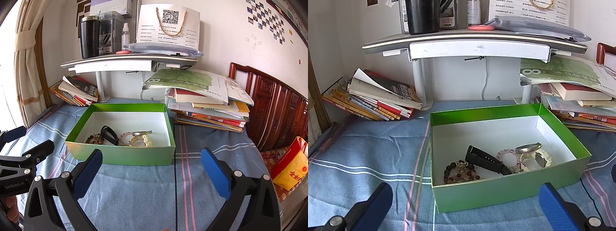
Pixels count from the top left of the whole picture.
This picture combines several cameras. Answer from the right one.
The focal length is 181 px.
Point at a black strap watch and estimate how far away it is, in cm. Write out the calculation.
Pixel: (485, 159)
Edges: (466, 153), (511, 171)
Apparent size = sqrt((511 - 466)**2 + (171 - 153)**2) = 48 px
Real size ~ 9.2 cm
Distance from the camera = focal length * real size / apparent size = 181 * 9.2 / 48 = 34.7 cm
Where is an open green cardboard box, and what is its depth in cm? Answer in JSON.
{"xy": [509, 192], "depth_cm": 26.2}
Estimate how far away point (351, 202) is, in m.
0.273
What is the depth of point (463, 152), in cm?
38.6
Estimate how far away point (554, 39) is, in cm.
26.9
